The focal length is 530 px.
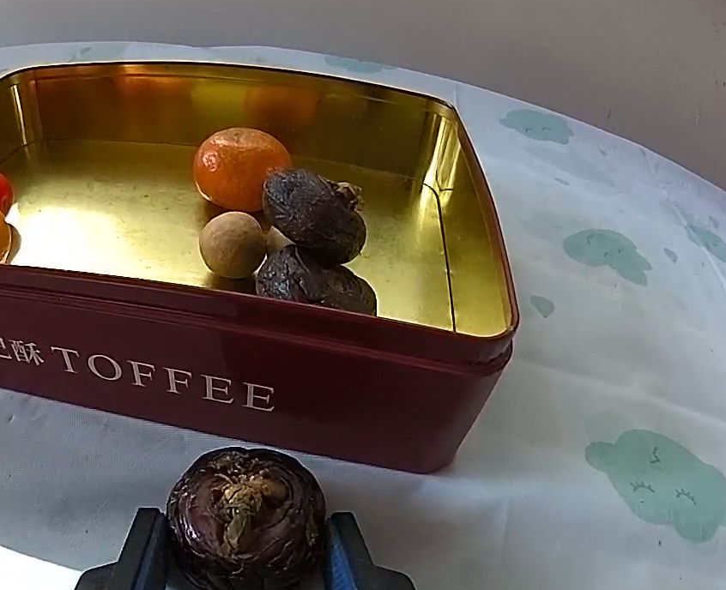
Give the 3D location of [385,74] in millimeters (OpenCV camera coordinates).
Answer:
(27, -188, 423)

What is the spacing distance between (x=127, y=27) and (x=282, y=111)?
445 mm

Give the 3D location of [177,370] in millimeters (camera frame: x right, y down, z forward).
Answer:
(-45, 18, 123)

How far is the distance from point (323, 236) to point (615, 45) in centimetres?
53.2

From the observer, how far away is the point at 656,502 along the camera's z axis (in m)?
0.152

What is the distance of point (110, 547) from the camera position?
0.350 feet

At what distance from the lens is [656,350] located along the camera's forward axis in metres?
0.216

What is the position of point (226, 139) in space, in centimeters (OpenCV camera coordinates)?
(-5.4, -6.8, 21.3)

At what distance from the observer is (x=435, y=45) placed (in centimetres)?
53.7

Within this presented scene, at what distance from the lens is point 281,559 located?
0.320 ft

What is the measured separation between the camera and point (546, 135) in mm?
396

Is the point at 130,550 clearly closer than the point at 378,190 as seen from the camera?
Yes

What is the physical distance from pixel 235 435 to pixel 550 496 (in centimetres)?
9.6

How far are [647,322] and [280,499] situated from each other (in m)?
0.204

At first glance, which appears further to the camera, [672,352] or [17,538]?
[672,352]

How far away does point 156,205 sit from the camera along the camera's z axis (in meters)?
0.222

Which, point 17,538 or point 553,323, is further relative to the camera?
point 553,323

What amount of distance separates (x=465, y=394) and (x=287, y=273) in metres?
0.062

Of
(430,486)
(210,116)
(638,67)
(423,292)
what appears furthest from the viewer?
(638,67)

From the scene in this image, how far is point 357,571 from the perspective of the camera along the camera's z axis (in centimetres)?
8.8

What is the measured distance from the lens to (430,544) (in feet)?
0.415

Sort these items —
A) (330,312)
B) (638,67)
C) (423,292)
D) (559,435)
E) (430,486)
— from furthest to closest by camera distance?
(638,67)
(423,292)
(559,435)
(430,486)
(330,312)

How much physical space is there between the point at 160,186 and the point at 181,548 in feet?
0.603
